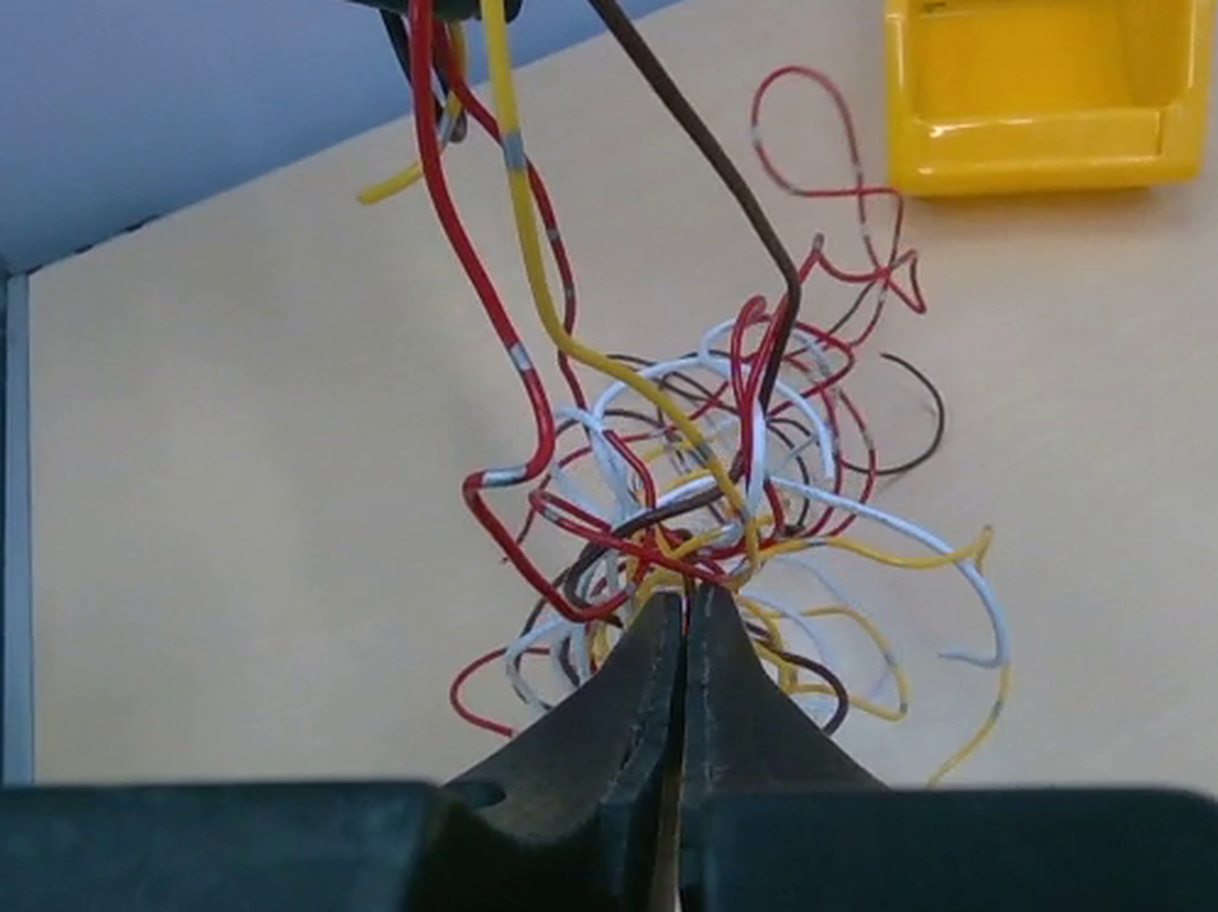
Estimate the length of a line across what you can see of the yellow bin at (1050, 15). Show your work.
Real size ≈ 11.8 cm
Edges: (886, 44), (1209, 44)
Size in the image = 1209 - 886 = 323 px
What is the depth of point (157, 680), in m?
0.343
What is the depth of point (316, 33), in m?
0.527
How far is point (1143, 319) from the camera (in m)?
0.363
